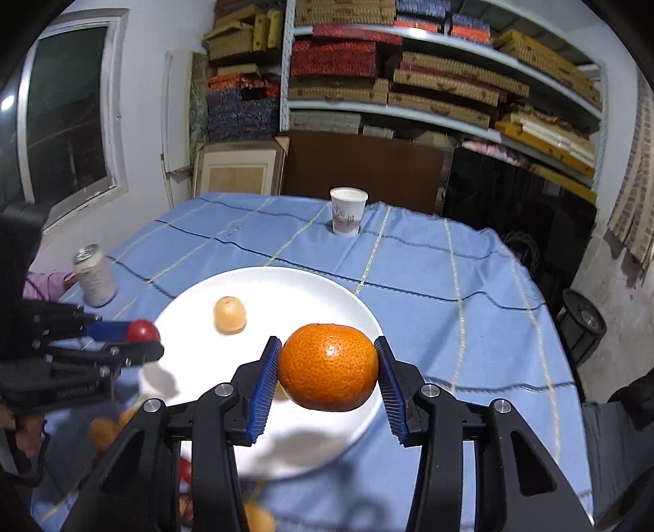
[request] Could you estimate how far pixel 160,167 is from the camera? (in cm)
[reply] 117.0 cm.
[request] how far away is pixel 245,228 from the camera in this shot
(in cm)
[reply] Looks like 50.9 cm.
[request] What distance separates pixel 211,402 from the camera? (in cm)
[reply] The depth is 6.4 cm.
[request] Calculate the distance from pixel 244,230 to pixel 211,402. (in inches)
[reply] My estimate is 18.9 in.
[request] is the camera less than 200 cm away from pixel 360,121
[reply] yes
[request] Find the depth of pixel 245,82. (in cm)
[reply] About 122.2 cm.
